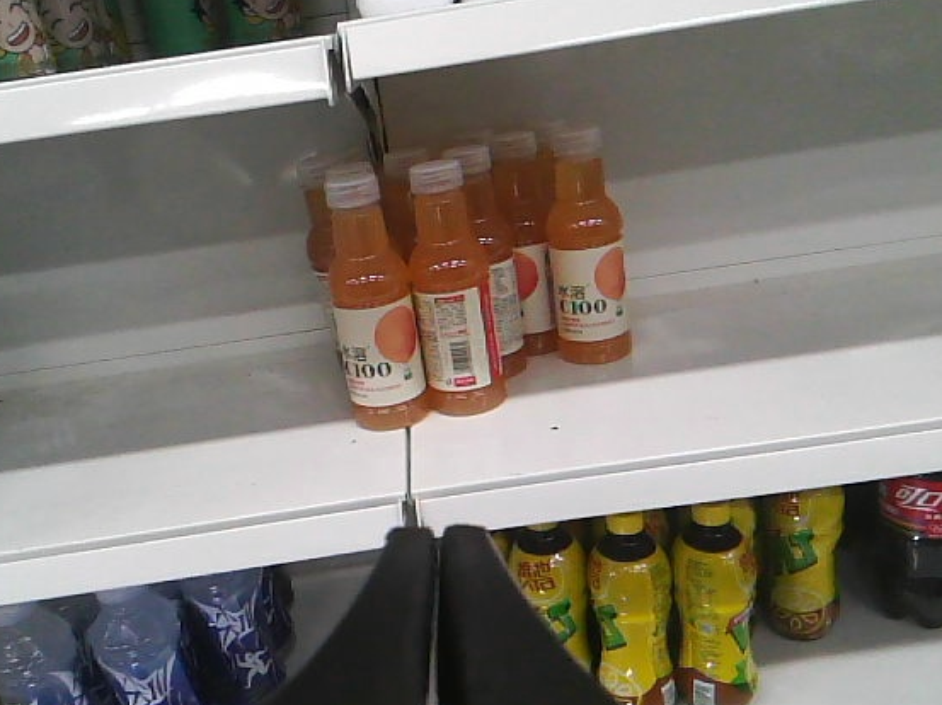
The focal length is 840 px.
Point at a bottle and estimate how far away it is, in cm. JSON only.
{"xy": [585, 217], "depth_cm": 69.5}
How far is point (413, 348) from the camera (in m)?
0.658
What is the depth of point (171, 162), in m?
0.816
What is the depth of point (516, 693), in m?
0.075
